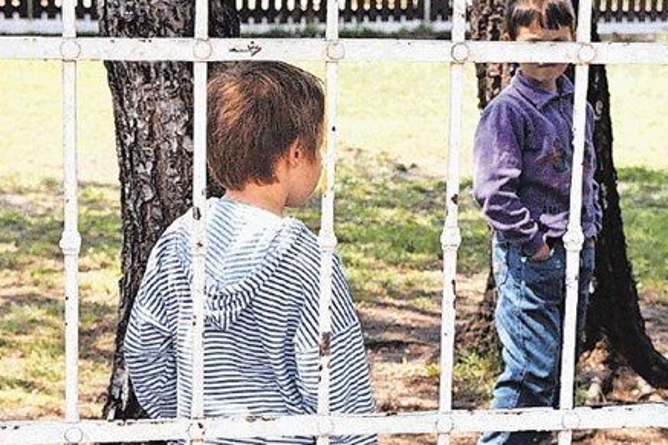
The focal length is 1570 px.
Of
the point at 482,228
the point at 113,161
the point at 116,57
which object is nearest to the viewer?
the point at 116,57

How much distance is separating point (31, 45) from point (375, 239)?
6144 millimetres

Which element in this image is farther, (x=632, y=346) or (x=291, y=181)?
(x=632, y=346)

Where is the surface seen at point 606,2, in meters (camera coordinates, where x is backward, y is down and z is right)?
(-18.83, -2.64, 3.27)

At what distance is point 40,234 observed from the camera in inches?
342

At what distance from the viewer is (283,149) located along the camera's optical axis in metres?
3.00

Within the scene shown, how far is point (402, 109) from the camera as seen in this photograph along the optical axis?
44.0 feet

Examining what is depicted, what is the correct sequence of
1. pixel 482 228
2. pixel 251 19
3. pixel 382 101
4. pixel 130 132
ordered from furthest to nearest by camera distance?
pixel 251 19 > pixel 382 101 > pixel 482 228 > pixel 130 132

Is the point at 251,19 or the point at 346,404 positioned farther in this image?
the point at 251,19

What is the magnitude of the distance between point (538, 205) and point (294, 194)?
60.5 inches

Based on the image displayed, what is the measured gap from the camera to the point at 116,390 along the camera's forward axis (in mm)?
4227

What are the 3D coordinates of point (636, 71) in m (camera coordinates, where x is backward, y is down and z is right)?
(-16.11, -1.55, 3.11)

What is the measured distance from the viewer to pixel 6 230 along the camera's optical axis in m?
8.74

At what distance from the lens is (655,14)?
19018 millimetres

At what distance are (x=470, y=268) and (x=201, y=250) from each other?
5376 mm

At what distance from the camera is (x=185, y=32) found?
400 cm

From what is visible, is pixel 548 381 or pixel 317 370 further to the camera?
pixel 548 381

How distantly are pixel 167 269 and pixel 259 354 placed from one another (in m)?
0.25

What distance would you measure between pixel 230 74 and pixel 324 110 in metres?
0.22

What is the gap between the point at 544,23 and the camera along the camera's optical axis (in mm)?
4355

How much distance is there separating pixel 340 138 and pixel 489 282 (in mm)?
6045

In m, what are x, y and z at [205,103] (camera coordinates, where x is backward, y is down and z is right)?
(-2.75, -0.21, -0.23)

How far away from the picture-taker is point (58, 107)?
12865 mm
